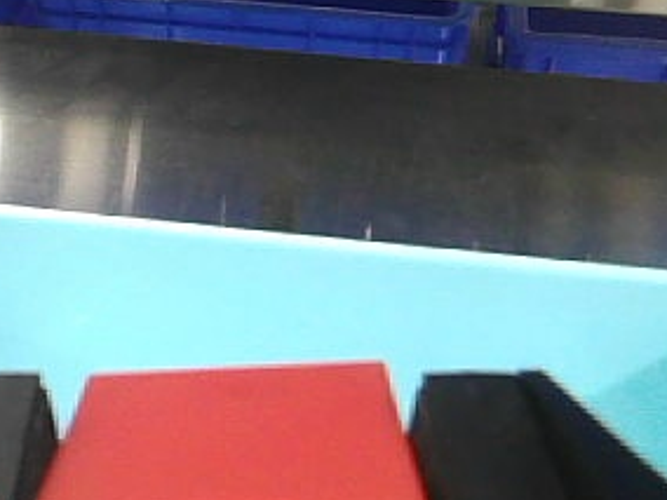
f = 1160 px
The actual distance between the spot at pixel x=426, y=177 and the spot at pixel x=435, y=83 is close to 7.0 cm.
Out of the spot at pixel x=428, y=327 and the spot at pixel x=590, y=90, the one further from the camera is the spot at pixel x=590, y=90.
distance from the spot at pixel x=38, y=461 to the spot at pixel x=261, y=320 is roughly 25.1 cm
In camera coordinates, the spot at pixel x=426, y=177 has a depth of 51.5 cm.
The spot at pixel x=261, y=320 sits 35.2 cm from the camera.
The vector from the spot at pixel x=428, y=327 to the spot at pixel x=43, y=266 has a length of 11.5 cm.
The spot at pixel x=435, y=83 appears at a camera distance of 56.5 cm.
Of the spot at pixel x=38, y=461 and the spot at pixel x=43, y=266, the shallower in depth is the spot at pixel x=38, y=461.
